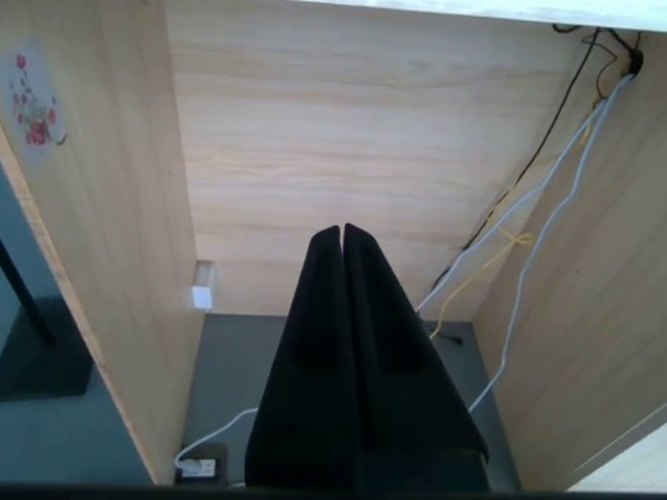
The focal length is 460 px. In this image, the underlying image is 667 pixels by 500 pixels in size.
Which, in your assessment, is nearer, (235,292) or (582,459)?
(582,459)

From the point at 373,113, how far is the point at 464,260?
0.445 m

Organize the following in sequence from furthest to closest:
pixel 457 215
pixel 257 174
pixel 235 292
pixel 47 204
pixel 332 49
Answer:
pixel 235 292, pixel 457 215, pixel 257 174, pixel 332 49, pixel 47 204

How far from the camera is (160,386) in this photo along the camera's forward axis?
2.476ft

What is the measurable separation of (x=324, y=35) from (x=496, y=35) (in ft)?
0.892

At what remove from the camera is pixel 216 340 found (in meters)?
1.098

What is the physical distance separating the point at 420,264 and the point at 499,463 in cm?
46.9

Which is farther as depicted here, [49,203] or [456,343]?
[456,343]

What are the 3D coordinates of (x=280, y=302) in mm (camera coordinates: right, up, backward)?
(-142, -135, -1153)

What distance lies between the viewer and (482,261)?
3.598 feet

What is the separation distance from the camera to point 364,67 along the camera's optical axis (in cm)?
76.2

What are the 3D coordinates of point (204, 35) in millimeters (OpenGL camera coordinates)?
(-200, 327, -700)

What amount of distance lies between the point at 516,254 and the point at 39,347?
1069mm

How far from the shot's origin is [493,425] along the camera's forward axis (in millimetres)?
1059

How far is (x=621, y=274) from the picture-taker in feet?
2.493

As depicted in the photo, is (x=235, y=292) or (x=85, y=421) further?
(x=235, y=292)

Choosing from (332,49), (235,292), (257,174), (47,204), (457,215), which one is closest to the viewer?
(47,204)

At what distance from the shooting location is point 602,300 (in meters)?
0.794

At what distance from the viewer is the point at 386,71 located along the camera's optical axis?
0.772 m

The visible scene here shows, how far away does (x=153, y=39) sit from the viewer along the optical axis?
62.9 centimetres

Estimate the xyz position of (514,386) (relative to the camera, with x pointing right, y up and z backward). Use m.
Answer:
(0.388, -0.299, -1.020)

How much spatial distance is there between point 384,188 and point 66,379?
0.776 metres

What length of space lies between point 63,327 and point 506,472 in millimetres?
1031
